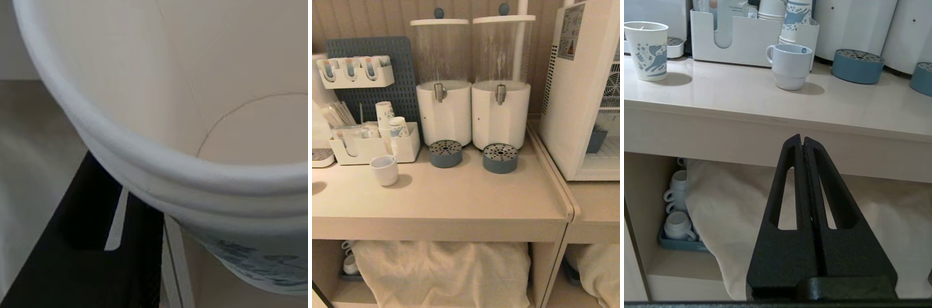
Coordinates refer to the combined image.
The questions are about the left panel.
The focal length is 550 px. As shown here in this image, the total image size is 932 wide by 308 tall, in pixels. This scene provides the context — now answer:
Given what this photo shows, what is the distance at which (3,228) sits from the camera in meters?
0.76

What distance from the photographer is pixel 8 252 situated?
0.77 m

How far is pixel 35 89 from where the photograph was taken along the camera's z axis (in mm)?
757

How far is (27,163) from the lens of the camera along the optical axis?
0.73 m
